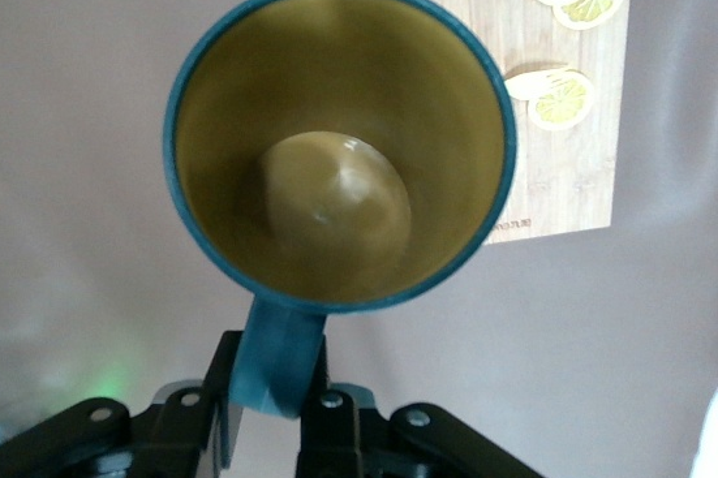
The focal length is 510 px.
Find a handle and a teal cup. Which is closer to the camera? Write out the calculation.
Handle: pixel (282, 339), depth ≈ 12.2 cm
Teal cup: pixel (340, 125), depth ≈ 20.4 cm
Compare the depths: 12.2 < 20.4
Closer to the camera: handle
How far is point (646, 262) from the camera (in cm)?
59.0
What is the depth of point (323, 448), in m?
0.095
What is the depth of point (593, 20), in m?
0.432
